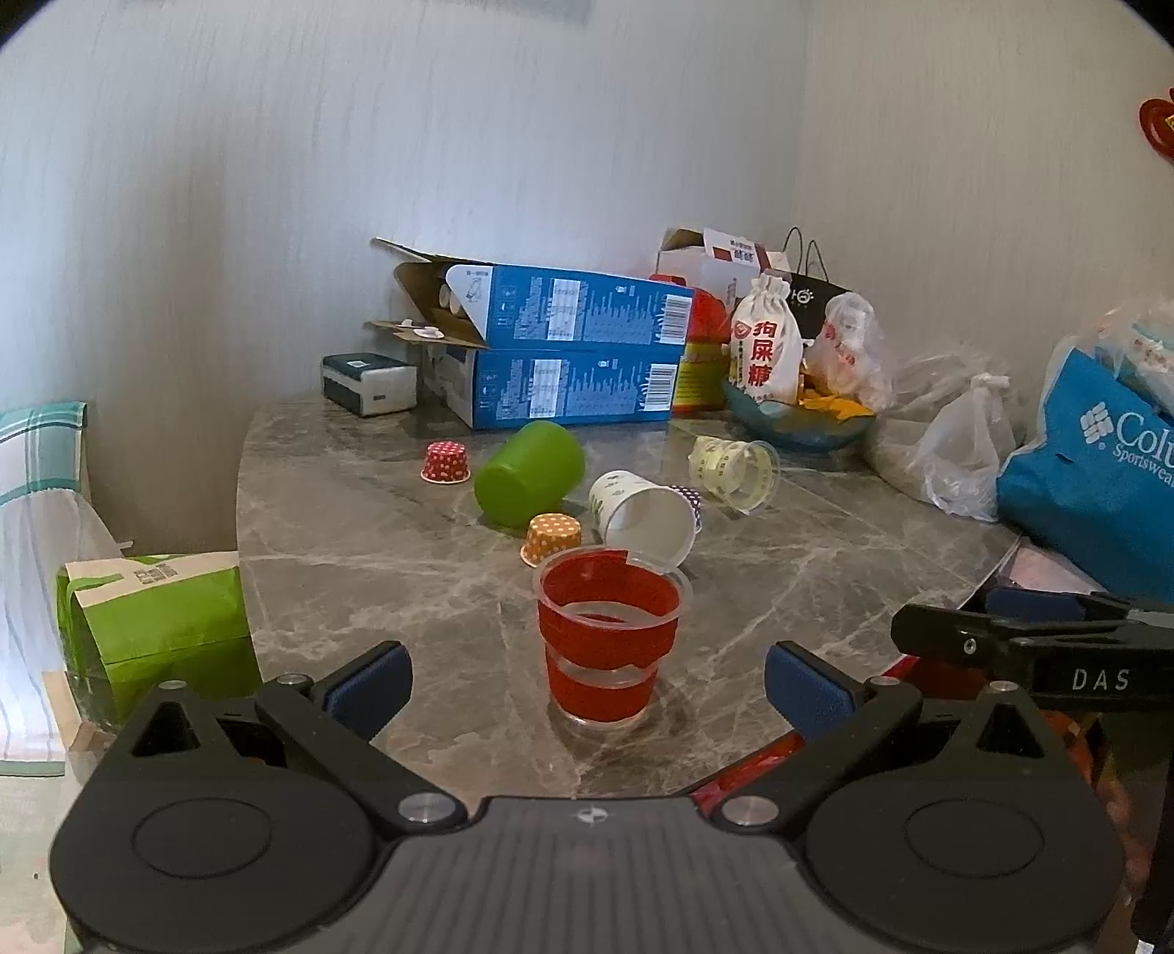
With only the camera's flash as light, would the red cup located at (613,588) receive less flash light than the green cup located at (536,468)?
=> No
If they were matching objects, which would take up fewer pixels in this wrist-camera shot, the white pouch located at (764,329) or the green cup located at (536,468)?
=> The white pouch
Turned a quarter turn counterclockwise, would the green cup located at (536,468) sit above the white pouch in the picture?
=> No
In top-left-origin pixel coordinates, would checking whether the y of the red cup located at (613,588) is below the y of the white pouch numerically return true?
=> No
